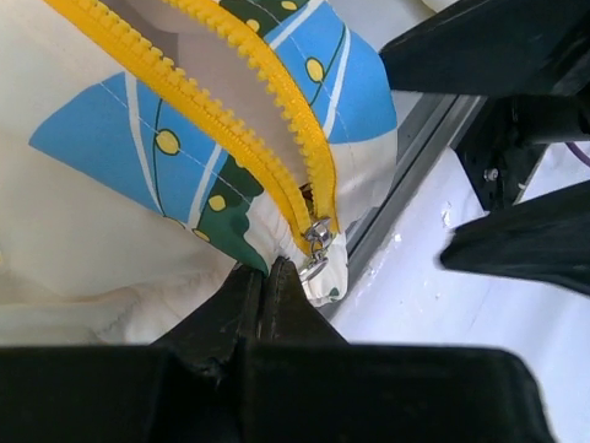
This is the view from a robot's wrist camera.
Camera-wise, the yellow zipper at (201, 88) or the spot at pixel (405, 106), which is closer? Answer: the yellow zipper at (201, 88)
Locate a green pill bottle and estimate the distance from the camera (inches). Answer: no green pill bottle in this image
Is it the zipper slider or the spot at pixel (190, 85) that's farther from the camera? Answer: the zipper slider
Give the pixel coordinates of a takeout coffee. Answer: takeout coffee not found
